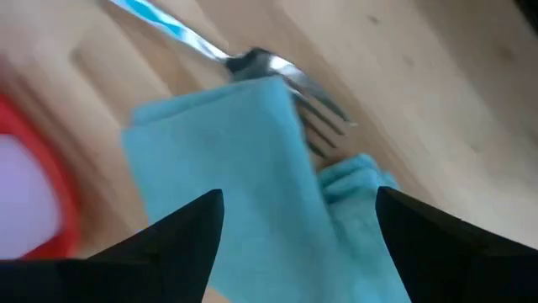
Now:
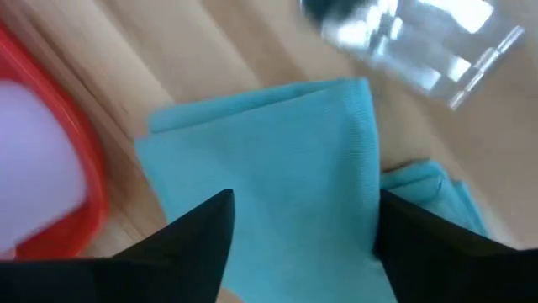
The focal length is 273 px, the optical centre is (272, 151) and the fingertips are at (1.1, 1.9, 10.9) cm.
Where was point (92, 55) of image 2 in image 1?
[73, 112]
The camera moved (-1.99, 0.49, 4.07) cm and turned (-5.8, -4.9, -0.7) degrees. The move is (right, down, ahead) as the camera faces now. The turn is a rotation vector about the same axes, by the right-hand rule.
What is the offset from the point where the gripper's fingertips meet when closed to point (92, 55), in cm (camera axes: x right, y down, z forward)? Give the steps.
Match in image 1: (73, 112)
Lens distortion: small
Without the rotation = (73, 112) rotated by (5.8, 4.9, 0.7) degrees = (104, 84)
Disparity in y = 84 - 55 = 29 px
Pixels from centre = 84 - 151 = -67 px
Depth = (focal length * move down - pixels from centre * move ahead) / disparity = (273 * 0.49 - (-67) * 4.07) / 29 = (133.77 - (-272.69)) / 29 = 406.46 / 29 = 14.0 cm
Right of the camera = (x - centre x) * depth / focal length = (92 - 272) * 14.0 / 273 = -9.2 cm
Down from the camera = (y - centre y) * depth / focal length = (55 - 151) * 14.0 / 273 = -4.9 cm
From the fingertips = (right, down, depth) - fingertips = (-9.2, -4.9, 14.0) - (1.1, 1.9, 10.9) = (-10.3, -6.8, 3.1) cm
Between the fingers? no
